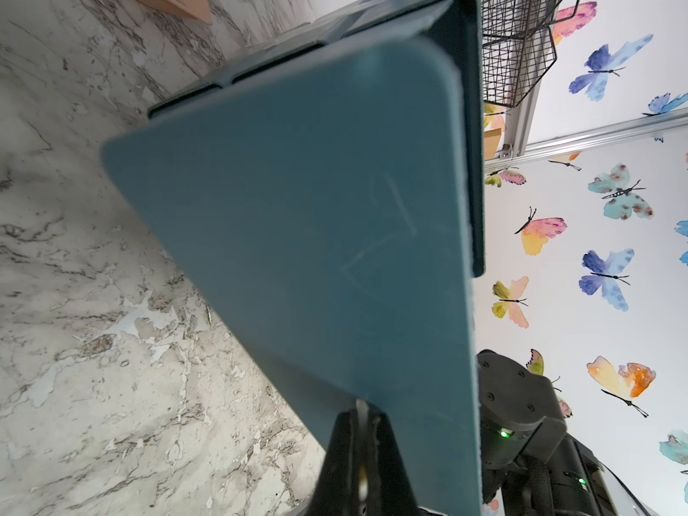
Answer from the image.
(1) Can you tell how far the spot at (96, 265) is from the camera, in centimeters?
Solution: 18 centimeters.
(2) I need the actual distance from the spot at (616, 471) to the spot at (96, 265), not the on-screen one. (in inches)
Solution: 34 inches.
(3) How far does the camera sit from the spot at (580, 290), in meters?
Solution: 0.67 meters.
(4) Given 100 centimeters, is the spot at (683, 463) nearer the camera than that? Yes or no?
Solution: Yes.
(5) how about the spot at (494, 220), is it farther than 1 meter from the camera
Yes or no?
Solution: No.
